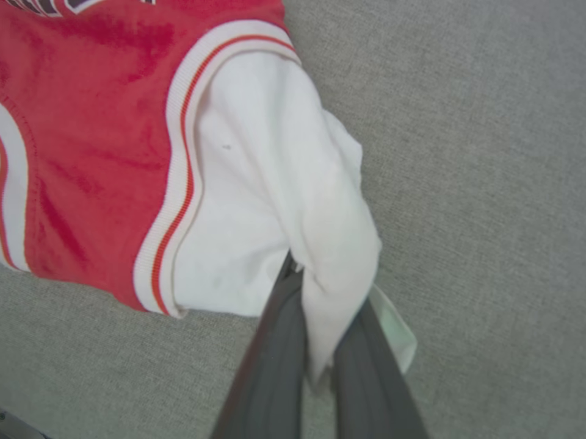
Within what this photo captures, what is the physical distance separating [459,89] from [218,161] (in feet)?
0.481

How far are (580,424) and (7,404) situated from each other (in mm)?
311

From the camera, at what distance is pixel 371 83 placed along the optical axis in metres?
0.170

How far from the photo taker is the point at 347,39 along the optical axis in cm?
17.4

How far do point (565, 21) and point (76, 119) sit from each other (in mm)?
320

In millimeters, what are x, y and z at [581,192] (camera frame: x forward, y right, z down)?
(161, 172, -16)

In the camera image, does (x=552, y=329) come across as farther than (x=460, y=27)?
No

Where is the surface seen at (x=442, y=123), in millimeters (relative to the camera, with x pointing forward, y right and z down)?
(167, 87, -56)

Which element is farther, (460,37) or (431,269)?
(460,37)

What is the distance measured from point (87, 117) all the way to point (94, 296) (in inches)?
3.76

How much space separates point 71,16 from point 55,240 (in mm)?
127

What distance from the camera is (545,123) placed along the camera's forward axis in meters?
0.168

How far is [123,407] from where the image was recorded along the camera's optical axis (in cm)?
15.7

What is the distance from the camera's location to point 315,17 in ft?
0.576

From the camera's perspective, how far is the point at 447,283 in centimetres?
15.3

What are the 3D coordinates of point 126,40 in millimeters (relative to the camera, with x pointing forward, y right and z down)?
(167, -92, -100)

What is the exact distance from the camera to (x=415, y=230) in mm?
158

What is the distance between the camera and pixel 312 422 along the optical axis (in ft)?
0.486

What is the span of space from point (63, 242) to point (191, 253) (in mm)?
71

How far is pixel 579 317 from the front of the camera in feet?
0.488
